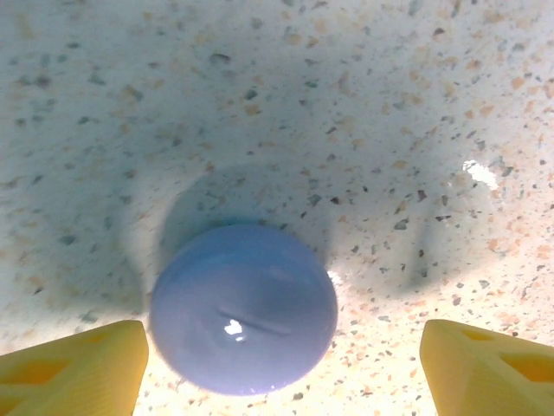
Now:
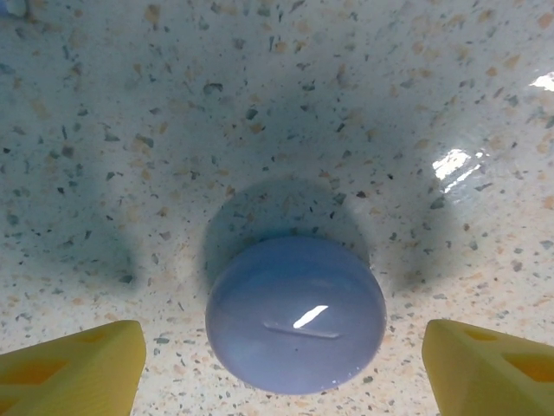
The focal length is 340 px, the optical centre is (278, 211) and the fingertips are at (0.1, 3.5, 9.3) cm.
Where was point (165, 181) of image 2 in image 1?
[144, 141]
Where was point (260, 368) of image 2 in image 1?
[199, 358]
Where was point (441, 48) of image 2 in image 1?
[433, 81]
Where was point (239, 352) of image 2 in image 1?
[181, 338]
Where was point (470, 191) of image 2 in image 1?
[431, 219]
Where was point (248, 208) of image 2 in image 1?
[222, 189]
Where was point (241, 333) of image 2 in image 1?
[189, 314]
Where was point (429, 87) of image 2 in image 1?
[416, 114]
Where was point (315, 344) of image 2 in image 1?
[263, 338]
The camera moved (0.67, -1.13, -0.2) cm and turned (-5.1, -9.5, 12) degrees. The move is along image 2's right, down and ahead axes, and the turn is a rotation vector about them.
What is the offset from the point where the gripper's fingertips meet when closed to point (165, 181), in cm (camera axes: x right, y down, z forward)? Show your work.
Same point in image 1: (144, 141)
Lens distortion: small
Corrected for the turn = (144, 141) rotated by (5.1, 9.5, -12) degrees = (189, 136)
Shift in y = 136 - 181 = -45 px
Pixels from centre = 136 - 211 = -75 px
Depth = (focal length · move down - pixels from centre · move ahead) / shift = (340 · (-1.13) - (-75) · (-0.2)) / (-45) = (-384.2 - 15) / (-45) = -399.2 / (-45) = 8.9 cm
Right of the camera = (x - centre x) · depth / focal length = (165 - 278) · 8.9 / 340 = -3.0 cm
Down from the camera = (y - centre y) · depth / focal length = (181 - 211) · 8.9 / 340 = -0.8 cm
From the fingertips = (right, down, depth) - fingertips = (-3.0, -0.8, 8.9) - (0.1, 3.5, 9.3) = (-3.1, -4.3, -0.4) cm
Between the fingers? no
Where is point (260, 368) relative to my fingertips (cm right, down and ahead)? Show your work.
Same point in image 1: (199, 358)
Lens distortion: small
Corrected for the turn = (199, 358) rotated by (5.1, 9.5, -12) degrees = (285, 328)
Shift in y = 328 - 368 = -40 px
Pixels from centre = 328 - 211 = 117 px
Depth = (focal length · move down - pixels from centre · move ahead) / shift = (340 · (-1.13) - 117 · (-0.2)) / (-40) = (-384.2 - (-23.4)) / (-40) = -360.8 / (-40) = 9.0 cm
Right of the camera = (x - centre x) · depth / focal length = (260 - 278) · 9.0 / 340 = -0.5 cm
Down from the camera = (y - centre y) · depth / focal length = (368 - 211) · 9.0 / 340 = 4.2 cm
From the fingertips = (right, down, depth) - fingertips = (-0.5, 4.2, 9.0) - (0.1, 3.5, 9.3) = (-0.6, 0.7, -0.3) cm
Between the fingers? yes
